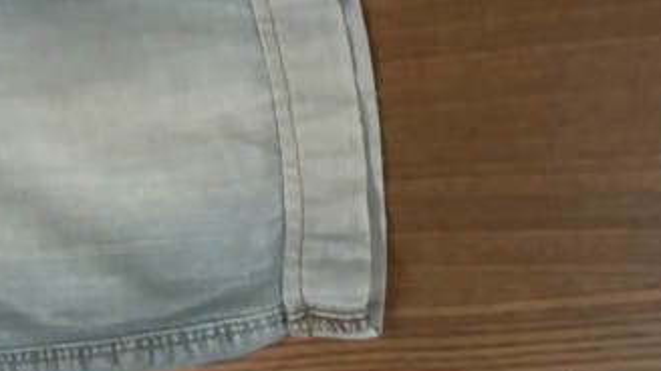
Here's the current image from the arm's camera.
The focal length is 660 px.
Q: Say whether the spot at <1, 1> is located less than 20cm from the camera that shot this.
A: No.
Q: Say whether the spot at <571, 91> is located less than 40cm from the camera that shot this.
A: Yes.
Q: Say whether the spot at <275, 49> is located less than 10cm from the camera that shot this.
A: No.
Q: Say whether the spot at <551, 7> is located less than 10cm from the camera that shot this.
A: No.
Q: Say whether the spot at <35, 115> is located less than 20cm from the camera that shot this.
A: No.
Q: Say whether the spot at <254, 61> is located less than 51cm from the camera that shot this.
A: Yes.
